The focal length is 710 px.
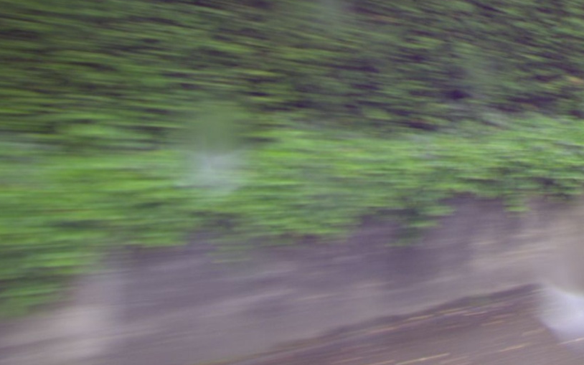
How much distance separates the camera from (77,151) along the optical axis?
14.4ft

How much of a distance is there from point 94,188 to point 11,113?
2.52 feet

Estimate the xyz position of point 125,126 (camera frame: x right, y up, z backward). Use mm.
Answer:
(-1014, 343, -4638)

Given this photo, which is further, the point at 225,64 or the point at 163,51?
the point at 225,64

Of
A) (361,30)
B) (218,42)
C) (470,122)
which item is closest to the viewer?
(218,42)

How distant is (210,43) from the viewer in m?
5.00

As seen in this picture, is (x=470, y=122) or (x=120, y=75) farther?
(x=470, y=122)

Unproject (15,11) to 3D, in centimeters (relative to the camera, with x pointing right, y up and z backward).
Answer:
(-151, 92, -419)

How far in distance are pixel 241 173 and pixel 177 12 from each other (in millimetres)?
1135

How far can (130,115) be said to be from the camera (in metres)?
4.75

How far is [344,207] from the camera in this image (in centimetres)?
483

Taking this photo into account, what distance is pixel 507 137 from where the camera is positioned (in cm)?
591

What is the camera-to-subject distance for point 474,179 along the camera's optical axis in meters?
5.47

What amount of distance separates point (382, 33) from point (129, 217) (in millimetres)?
2498

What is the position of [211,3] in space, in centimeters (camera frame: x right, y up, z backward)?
(-53, 115, -485)

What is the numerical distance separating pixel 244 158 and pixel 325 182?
0.57m

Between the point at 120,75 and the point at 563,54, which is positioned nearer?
the point at 120,75

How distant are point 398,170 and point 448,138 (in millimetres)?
814

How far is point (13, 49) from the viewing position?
14.3 feet

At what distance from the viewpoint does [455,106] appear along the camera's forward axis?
21.3 ft

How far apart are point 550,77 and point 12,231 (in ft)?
18.1

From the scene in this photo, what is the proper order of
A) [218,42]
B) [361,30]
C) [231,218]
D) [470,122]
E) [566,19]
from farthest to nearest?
1. [566,19]
2. [470,122]
3. [361,30]
4. [218,42]
5. [231,218]

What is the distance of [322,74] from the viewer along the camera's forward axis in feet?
18.7
